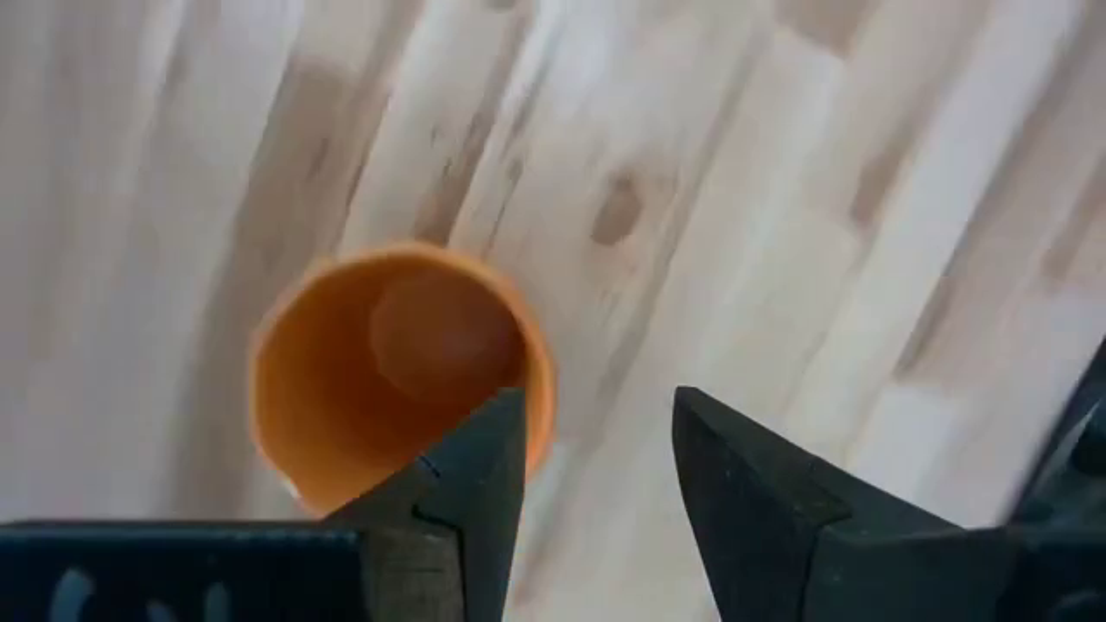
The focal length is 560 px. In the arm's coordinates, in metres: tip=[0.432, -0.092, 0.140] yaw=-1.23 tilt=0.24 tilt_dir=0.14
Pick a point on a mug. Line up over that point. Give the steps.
Mug: at (401, 377)
Spot straight below the gripper: (565, 319)
Offset right in the image ~ -0.075 m
Offset up in the image ~ -0.026 m
Image right, in the arm's axes = (cos(yaw), sin(yaw)) = (cos(-1.23), sin(-1.23)) = (0.334, -0.942)
Image up, in the arm's axes = (-sin(yaw), cos(yaw)) = (0.942, 0.334)
Move = offset right * image right + offset up * image up = -0.075 * (0.334, -0.942) + (-0.026) * (0.942, 0.334) = (-0.050, 0.062) m
Target = tip + move = (0.432, -0.092) + (-0.050, 0.062) = (0.382, -0.030) m
Length of the move = sqrt((-0.050)**2 + 0.062**2) = 0.080 m
Lined up before moving (within 0.02 m)? 0.080 >= 0.02, so no
